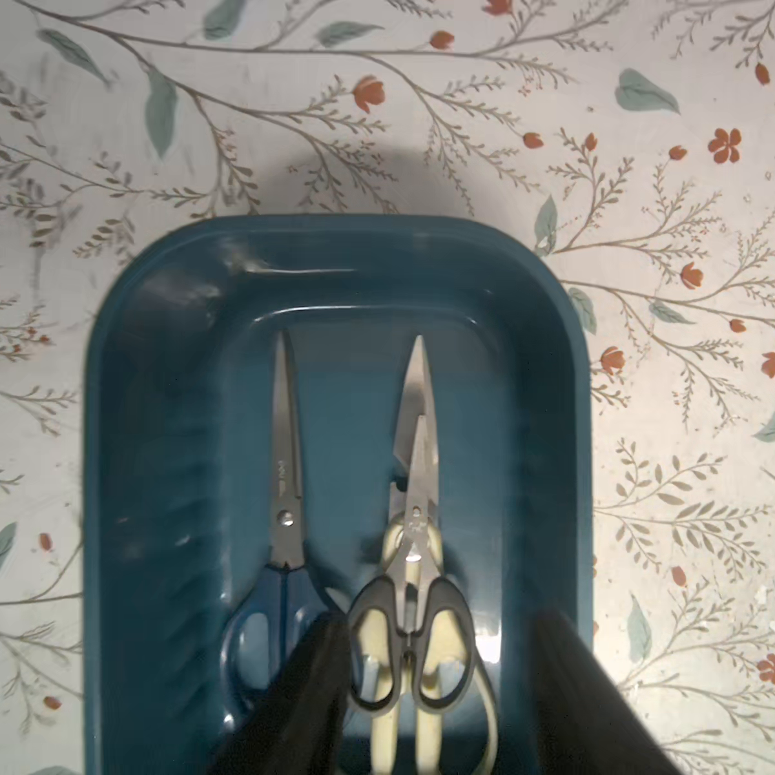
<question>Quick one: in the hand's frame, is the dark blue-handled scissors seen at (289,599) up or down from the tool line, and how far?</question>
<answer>down by 0.079 metres</answer>
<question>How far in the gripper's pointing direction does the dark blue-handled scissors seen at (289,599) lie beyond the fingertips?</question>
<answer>around 0.071 metres</answer>
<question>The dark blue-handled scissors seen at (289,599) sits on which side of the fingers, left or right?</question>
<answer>left</answer>
